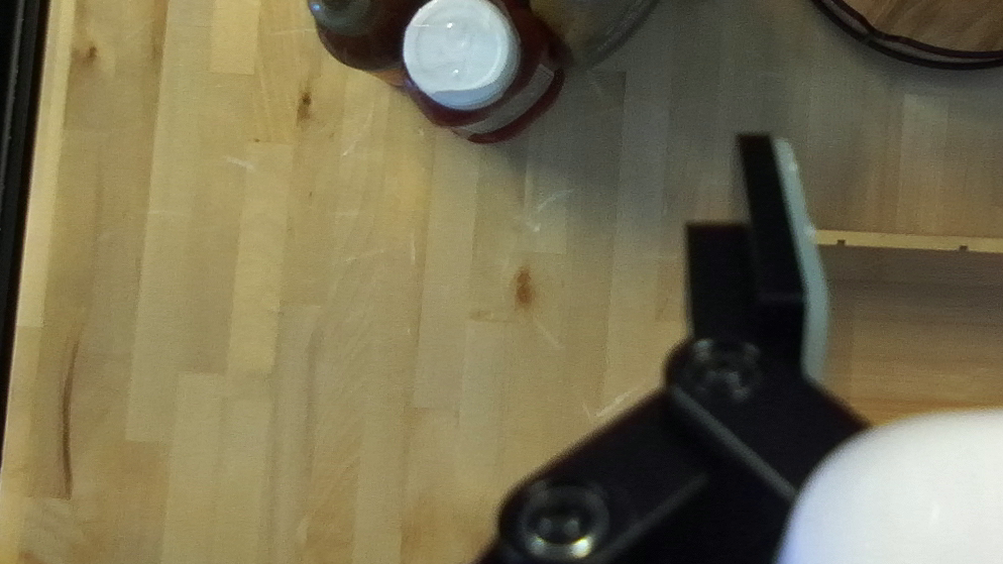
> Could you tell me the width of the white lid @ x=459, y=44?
5.4 cm
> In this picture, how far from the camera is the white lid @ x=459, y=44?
49.3 cm
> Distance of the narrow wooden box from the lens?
62.7 cm
